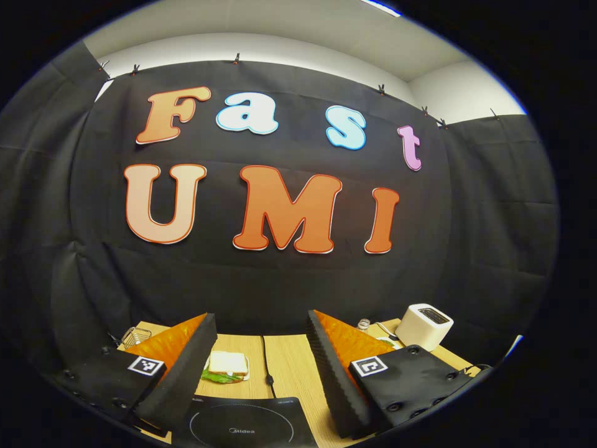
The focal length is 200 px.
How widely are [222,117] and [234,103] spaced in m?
0.084

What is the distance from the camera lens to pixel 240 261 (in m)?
0.621

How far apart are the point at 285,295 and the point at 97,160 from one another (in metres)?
0.953

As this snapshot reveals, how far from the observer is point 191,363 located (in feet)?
0.226

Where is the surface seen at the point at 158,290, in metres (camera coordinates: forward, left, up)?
(0.561, 0.505, -0.284)

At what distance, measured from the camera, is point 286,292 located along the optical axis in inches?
26.39

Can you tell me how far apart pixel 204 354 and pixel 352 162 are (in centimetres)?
74.5

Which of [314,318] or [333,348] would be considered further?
[314,318]

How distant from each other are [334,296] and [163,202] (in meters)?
0.735

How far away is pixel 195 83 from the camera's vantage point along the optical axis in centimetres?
52.0

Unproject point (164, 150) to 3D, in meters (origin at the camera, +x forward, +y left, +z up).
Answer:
(0.517, 0.439, 0.290)

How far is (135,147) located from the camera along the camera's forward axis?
1.586 feet

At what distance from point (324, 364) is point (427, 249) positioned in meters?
1.022

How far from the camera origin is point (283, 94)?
612mm

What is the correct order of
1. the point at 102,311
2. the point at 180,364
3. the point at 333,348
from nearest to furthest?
the point at 180,364, the point at 333,348, the point at 102,311

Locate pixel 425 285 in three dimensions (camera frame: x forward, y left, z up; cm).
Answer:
(90.4, -73.3, -37.3)

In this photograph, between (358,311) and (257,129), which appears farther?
(358,311)

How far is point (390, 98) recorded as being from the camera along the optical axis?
77.5cm

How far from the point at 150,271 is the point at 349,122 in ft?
3.283

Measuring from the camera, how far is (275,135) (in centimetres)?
61.0

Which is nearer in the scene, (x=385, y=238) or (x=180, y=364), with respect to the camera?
(x=180, y=364)

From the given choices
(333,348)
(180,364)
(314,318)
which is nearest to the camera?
(180,364)

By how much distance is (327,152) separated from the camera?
662mm
